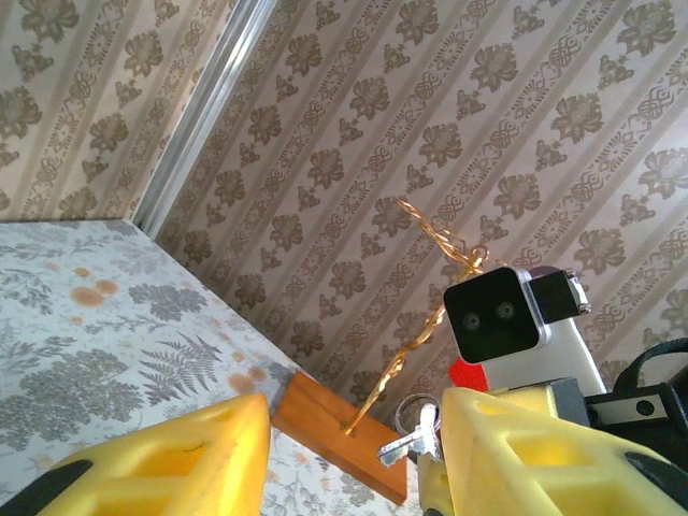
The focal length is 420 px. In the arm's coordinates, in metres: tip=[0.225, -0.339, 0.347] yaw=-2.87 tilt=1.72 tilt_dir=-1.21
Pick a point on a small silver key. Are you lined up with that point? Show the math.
Small silver key: pixel (428, 441)
Where the gripper would land if lowered straight down: below the image
Error right in the image ≈ 0.034 m
Error up in the image ≈ 0.026 m
Image right, in the arm's axes = (cos(yaw), sin(yaw)) = (cos(-2.87), sin(-2.87)) = (-0.963, -0.268)
Image up, in the arm's axes = (-sin(yaw), cos(yaw)) = (0.268, -0.963)
Move = error right · image right + error up · image up = 0.034 · (-0.963, -0.268) + 0.026 · (0.268, -0.963) = (-0.026, -0.034) m
Goal = tip + move = (0.225, -0.339) + (-0.026, -0.034) = (0.199, -0.373) m
Length of the move = √((-0.026)² + (-0.034)²) = 0.043 m
Lined up (within 0.02 m)? 0.043 ≥ 0.02, so no
